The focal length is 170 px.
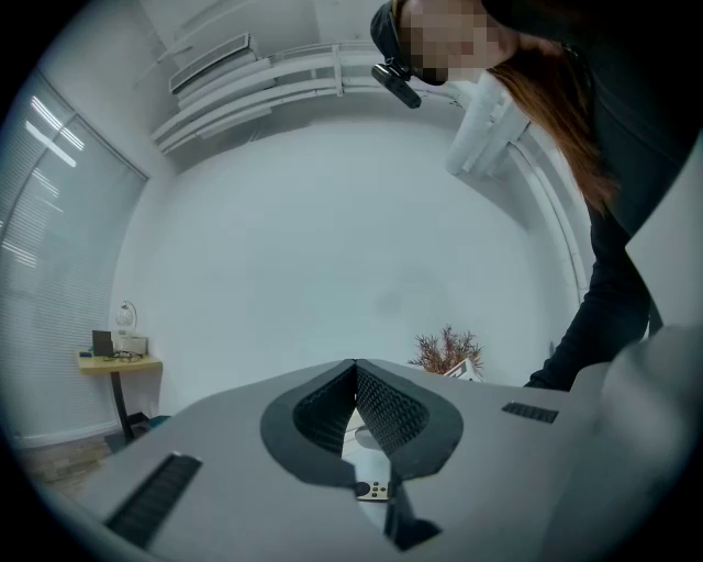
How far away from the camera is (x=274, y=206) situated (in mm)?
923

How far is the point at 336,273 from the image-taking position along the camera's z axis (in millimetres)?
791

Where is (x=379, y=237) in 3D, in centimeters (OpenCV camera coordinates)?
(14.0, -21.9, 82.8)

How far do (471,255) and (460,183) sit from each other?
53.9 cm

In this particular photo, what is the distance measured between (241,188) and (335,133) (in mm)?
871

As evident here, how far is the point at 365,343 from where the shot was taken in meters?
0.704

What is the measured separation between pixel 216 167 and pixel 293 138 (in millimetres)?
792

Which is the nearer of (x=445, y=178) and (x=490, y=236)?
(x=490, y=236)

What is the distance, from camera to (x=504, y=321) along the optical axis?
0.678 meters

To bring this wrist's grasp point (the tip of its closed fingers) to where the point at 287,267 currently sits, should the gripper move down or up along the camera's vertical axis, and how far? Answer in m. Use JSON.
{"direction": "up", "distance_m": 0.120}

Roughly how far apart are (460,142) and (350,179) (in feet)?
2.413

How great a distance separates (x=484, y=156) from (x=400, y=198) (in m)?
0.714

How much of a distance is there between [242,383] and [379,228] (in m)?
1.081

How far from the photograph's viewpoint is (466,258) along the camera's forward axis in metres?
0.775

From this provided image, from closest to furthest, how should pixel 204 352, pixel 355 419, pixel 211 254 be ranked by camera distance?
pixel 355 419, pixel 204 352, pixel 211 254

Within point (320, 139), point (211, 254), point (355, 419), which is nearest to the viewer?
point (355, 419)

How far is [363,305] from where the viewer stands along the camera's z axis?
2.447ft

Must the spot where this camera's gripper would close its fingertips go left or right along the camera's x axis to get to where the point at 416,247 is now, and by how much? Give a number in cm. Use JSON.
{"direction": "right", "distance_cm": 32.0}

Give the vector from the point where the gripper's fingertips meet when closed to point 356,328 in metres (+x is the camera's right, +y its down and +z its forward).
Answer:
(0.011, 0.164, 0.612)

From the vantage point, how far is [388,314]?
0.729 metres

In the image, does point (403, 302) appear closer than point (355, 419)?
No

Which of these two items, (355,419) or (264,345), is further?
(264,345)

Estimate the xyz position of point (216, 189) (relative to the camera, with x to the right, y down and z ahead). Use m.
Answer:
(-1.104, -0.744, 1.030)

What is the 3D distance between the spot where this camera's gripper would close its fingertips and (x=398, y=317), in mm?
654

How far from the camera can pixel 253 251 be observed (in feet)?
2.797

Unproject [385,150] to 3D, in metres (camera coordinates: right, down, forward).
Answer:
(0.236, -0.935, 1.007)

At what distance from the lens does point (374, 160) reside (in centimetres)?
98.0
